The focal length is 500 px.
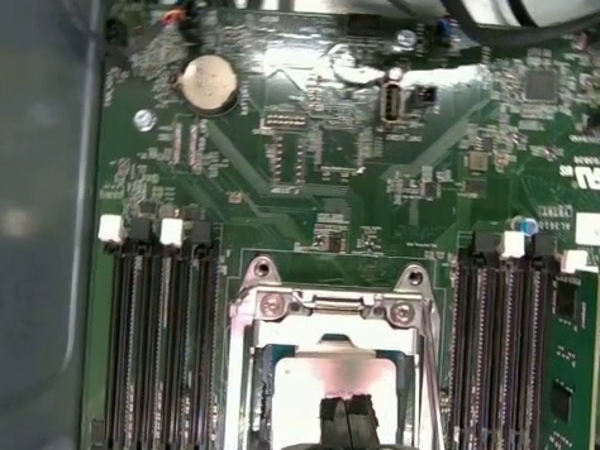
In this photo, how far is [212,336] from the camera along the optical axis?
185mm

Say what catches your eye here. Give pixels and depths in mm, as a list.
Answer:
- case wall (3,219): 137 mm
- cpu (328,384): 176 mm

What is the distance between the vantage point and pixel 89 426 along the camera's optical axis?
0.609 ft

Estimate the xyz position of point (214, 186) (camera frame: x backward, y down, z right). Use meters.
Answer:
(-0.187, -0.014, -0.031)

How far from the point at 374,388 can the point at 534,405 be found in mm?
61

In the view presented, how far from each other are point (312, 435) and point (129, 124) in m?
0.129

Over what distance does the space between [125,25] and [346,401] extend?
0.503 feet

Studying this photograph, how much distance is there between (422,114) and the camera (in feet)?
0.609

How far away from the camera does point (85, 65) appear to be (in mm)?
177

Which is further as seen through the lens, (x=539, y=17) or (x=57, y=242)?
(x=539, y=17)

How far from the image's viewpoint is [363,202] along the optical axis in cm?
18.6

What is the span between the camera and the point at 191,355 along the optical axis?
185 mm

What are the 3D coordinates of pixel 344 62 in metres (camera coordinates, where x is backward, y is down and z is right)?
(-0.186, -0.061, 0.017)

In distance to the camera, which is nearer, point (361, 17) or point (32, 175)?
point (32, 175)

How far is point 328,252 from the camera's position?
0.186 metres

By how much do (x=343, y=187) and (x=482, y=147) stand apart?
5.4 centimetres

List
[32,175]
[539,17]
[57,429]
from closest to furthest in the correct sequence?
1. [32,175]
2. [57,429]
3. [539,17]

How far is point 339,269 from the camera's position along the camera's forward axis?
18.6 cm
